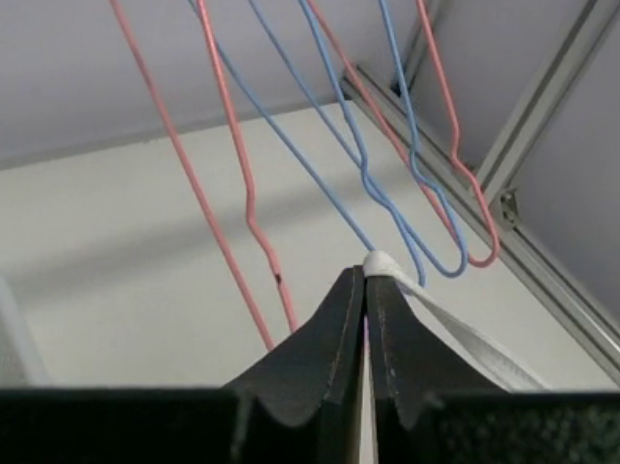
Measure the point at (424, 201) to the point at (66, 300), straight line. Measure in inches. Answer in JSON.
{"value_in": 18.1}
Estimate the distance from the camera to the point at (251, 190). Measure in inches. Answer in JSON.
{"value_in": 29.2}
Where along the depth axis is the point at (146, 32), counting from the camera? Measure in inches. Answer in JSON.
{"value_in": 28.6}
Depth ordering question: the point at (614, 237) in front of the point at (127, 361) relative to the camera? Answer in JSON.
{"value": false}
